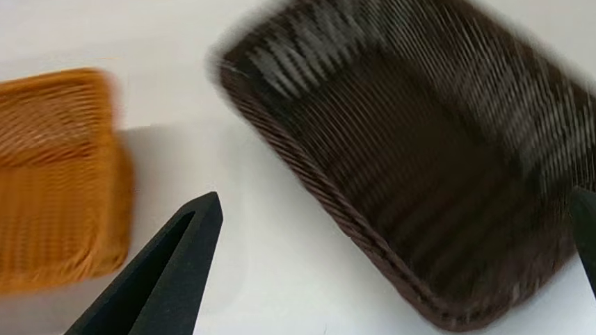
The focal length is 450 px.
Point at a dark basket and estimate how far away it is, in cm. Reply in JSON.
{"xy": [433, 150], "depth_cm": 40.6}
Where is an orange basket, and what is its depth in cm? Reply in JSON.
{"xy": [9, 179], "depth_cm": 45.5}
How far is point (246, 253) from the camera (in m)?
0.41
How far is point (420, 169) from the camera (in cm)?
40.1
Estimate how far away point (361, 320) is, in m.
0.37
